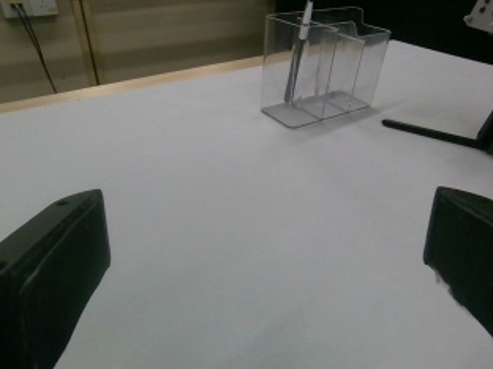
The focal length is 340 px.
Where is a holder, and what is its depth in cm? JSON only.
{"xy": [321, 70], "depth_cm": 33.2}
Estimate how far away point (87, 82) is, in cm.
141.6
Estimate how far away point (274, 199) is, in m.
0.261
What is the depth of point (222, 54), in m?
1.734
